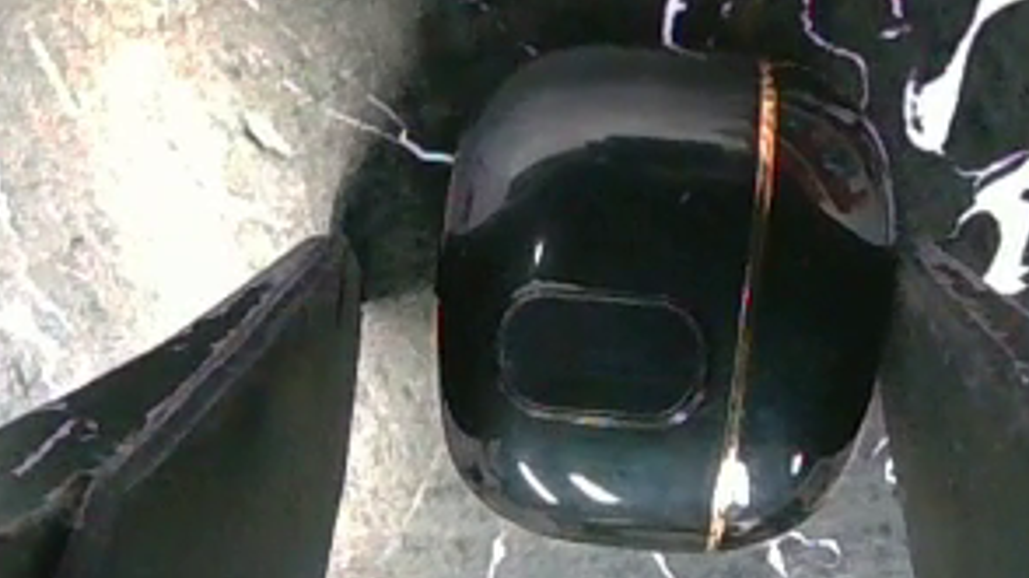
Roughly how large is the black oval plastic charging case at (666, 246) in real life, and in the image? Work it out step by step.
Real size ≈ 4.8 cm
Opposite edges: (643, 544), (682, 58)
Size in the image = √((682 - 643)² + (544 - 58)²) = 488 px
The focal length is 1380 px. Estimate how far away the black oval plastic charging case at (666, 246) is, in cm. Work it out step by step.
Depth = focal length × real size / size in the image = 1380 × 4.8 / 488 = 13.6 cm
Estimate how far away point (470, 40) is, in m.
0.14
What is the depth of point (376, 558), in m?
0.17
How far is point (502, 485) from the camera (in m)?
0.14
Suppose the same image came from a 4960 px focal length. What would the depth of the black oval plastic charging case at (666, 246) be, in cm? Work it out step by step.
Depth = focal length × real size / size in the image = 4960 × 4.8 / 488 = 48.8 cm
